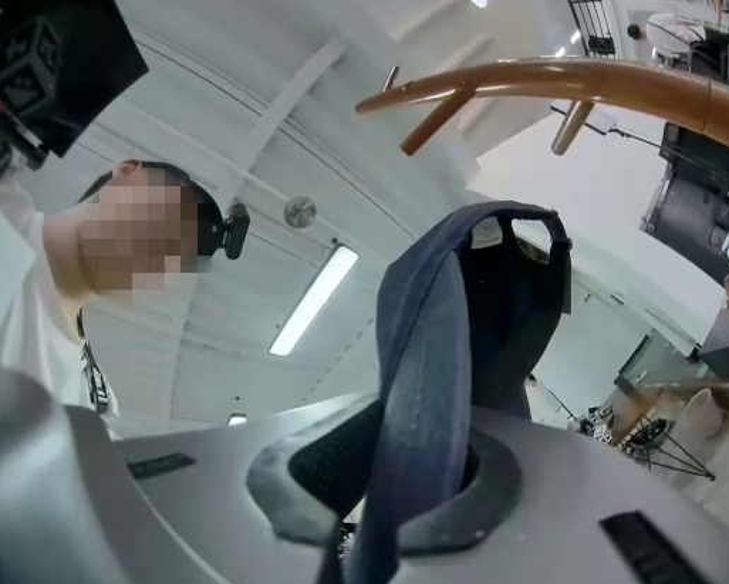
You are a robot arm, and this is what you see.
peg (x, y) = [434, 122]
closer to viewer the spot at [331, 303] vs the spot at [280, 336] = the spot at [280, 336]
